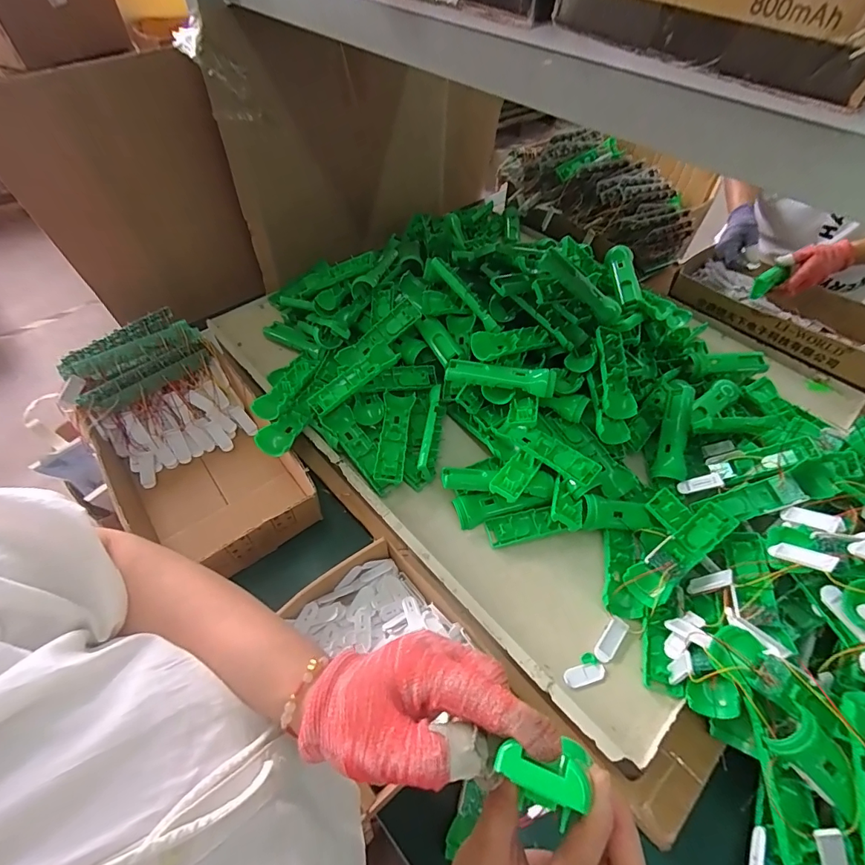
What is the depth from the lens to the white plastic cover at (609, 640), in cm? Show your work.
Edges: (623, 620), (599, 661)
Real size parallel to the image plane ≈ 5.9 cm
Size in the image = sqrt((623 - 599)^2 + (661 - 620)^2) = 48 px
Focal length ≈ 430 px
Depth = focal length * real size / size in the image = 430 * 5.9 / 48 = 52.9 cm
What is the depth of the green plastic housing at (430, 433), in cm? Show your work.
Edges: (438, 385), (423, 482)
Real size parallel to the image plane ≈ 15.6 cm
Size in the image = sqrt((438 - 423)^2 + (482 - 385)^2) = 98 px
Depth = focal length * real size / size in the image = 430 * 15.6 / 98 = 68.4 cm
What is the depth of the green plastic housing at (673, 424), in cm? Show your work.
Edges: (678, 379), (669, 480)
Real size parallel to the image plane ≈ 16.0 cm
Size in the image = sqrt((678 - 669)^2 + (480 - 379)^2) = 101 px
Depth = focal length * real size / size in the image = 430 * 16.0 / 101 = 68.1 cm
